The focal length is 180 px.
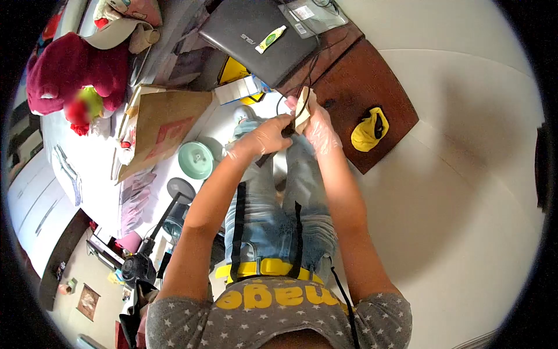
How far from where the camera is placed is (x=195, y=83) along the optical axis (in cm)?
78.1

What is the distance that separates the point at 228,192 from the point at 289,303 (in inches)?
8.94

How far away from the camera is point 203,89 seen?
2.842 ft

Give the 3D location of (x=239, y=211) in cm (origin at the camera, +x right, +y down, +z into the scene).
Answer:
(-12.0, 13.6, 53.7)

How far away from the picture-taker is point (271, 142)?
35.6 centimetres

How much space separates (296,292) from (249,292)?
7.0 cm

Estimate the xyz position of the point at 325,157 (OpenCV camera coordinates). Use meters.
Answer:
(0.102, -0.024, 0.378)

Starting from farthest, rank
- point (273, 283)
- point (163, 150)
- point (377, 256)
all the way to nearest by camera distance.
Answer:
1. point (163, 150)
2. point (377, 256)
3. point (273, 283)

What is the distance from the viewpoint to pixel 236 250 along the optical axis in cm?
43.5

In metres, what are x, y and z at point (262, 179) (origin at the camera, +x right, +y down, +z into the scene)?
(-0.060, 0.042, 0.657)

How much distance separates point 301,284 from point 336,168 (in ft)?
0.795

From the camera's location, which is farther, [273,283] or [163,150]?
[163,150]

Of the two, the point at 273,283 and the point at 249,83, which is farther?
the point at 249,83

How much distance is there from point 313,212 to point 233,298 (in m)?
0.407

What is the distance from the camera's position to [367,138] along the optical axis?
1.976ft

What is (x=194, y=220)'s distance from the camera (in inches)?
12.27

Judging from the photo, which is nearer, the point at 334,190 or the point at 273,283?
the point at 273,283

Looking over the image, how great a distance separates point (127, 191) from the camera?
3.375ft

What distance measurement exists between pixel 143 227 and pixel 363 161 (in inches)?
98.90

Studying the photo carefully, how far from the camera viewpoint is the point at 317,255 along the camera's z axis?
1.418ft

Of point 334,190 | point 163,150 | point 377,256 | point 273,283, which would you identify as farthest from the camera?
point 163,150

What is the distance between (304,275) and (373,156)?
0.552 meters

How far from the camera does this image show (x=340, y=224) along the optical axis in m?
0.350
